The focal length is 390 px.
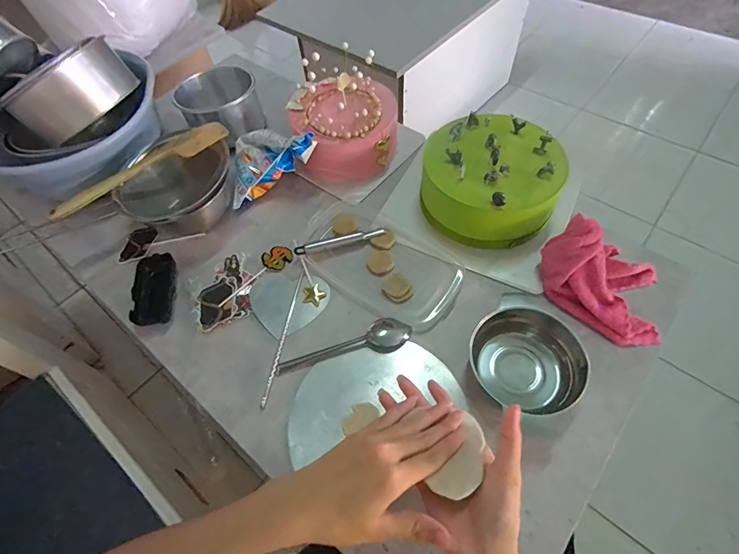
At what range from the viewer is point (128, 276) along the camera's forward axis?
1.967 feet

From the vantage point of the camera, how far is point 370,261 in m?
0.57

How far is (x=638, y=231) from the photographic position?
3.843 feet

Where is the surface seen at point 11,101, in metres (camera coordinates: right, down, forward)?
(-0.511, -0.251, 0.561)

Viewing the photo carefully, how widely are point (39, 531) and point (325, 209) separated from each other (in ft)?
2.11

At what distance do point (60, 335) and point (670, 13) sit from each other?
110.09 inches

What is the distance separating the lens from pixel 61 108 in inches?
22.91

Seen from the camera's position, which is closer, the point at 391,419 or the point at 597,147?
the point at 391,419

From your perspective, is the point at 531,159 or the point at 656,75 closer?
the point at 531,159

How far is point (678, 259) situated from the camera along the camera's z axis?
1136mm

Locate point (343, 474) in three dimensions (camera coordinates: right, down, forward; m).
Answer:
(-0.020, 0.146, 0.290)

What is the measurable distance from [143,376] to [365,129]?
863mm

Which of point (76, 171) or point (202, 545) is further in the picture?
point (76, 171)

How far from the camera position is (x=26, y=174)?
0.57 meters

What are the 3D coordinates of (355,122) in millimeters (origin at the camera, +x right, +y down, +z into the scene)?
(-22, -239, 605)

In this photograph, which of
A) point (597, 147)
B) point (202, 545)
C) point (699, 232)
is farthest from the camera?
point (597, 147)

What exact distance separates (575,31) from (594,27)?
11.5 centimetres

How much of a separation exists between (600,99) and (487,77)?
0.48m

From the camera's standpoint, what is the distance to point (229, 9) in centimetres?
208.7

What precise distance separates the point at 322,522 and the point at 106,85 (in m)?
0.66

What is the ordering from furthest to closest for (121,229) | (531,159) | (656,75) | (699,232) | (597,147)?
(656,75), (597,147), (699,232), (121,229), (531,159)

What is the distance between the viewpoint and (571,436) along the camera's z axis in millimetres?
439

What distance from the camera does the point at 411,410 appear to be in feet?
1.15
